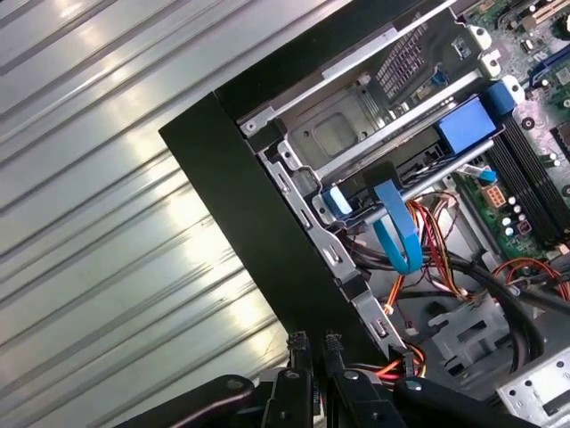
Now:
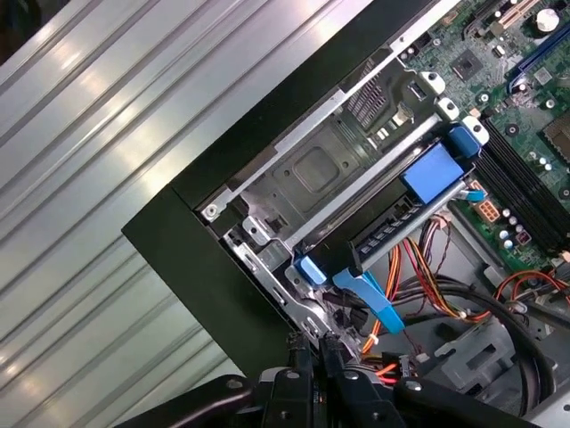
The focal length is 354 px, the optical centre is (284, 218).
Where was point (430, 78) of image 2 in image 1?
[478, 33]
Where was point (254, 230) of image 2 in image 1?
[287, 154]
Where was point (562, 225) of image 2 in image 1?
[561, 220]
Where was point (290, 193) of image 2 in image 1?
[307, 155]
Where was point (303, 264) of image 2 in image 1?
[332, 193]
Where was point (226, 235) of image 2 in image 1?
[262, 153]
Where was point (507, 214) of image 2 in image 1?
[512, 202]
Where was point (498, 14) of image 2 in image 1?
[532, 9]
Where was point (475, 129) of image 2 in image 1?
[513, 89]
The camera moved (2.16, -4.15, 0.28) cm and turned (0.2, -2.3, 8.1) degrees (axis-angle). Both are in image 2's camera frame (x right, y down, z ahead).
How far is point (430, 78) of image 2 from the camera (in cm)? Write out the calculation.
In image 1: (478, 33)
Lens distortion: small
With the camera's turn undone = (478, 33) rotated by (-0.2, 2.3, -8.1) degrees = (468, 4)
Parallax in y = 4 - 78 = -74 px
Pixels from centre = 4 - 218 = -214 px
Depth = (focal length × move down - pixels from centre × move ahead) / parallax = (354 × (-4.15) - (-214) × 0.28) / (-74) = (-1469.1 - (-59.92)) / (-74) = -1409.18 / (-74) = 19.0 cm
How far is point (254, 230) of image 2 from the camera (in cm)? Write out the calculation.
In image 1: (287, 154)
Lens distortion: small
With the camera's turn undone = (287, 154) rotated by (-0.2, 2.3, -8.1) degrees = (292, 154)
Parallax in y = 154 - 230 = -76 px
Pixels from centre = 154 - 218 = -64 px
Depth = (focal length × move down - pixels from centre × move ahead) / parallax = (354 × (-4.15) - (-64) × 0.28) / (-76) = (-1469.1 - (-17.92)) / (-76) = -1451.18 / (-76) = 19.1 cm
